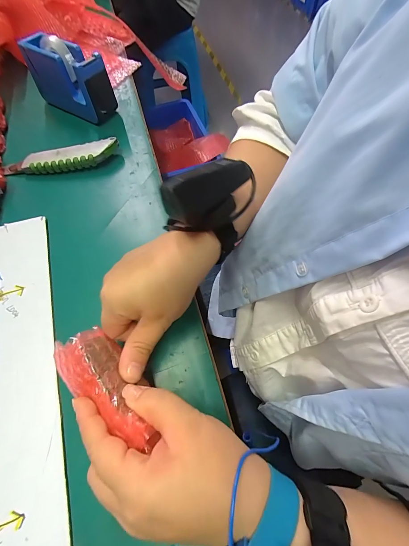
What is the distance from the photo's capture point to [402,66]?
0.430 feet

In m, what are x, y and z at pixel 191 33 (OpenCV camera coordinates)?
(-0.060, -1.095, 1.151)

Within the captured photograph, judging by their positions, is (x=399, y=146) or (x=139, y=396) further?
(x=139, y=396)

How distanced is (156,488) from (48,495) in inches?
4.66

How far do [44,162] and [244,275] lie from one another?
301mm

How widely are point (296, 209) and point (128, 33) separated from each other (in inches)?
23.77

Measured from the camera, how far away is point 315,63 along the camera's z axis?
217mm

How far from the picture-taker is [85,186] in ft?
1.118

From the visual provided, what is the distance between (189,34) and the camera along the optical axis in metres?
1.150

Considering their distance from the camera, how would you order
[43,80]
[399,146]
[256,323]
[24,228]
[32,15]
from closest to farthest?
[399,146] < [256,323] < [24,228] < [43,80] < [32,15]

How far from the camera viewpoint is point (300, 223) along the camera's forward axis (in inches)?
7.45

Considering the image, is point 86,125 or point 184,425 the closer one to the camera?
point 184,425

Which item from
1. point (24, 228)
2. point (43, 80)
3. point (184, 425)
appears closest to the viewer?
point (184, 425)

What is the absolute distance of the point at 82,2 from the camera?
472 millimetres

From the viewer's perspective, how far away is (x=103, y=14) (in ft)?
1.720

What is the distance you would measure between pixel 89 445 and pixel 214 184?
0.635 feet

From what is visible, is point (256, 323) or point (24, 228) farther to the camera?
point (24, 228)

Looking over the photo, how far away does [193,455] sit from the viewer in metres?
0.145

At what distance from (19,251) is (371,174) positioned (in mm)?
338

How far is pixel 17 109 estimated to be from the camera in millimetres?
426

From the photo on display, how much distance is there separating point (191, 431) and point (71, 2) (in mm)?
706

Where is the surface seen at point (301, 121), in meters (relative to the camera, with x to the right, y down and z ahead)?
(0.092, -0.143, 0.238)

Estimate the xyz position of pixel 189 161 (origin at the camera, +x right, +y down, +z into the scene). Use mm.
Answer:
(-59, -444, 997)
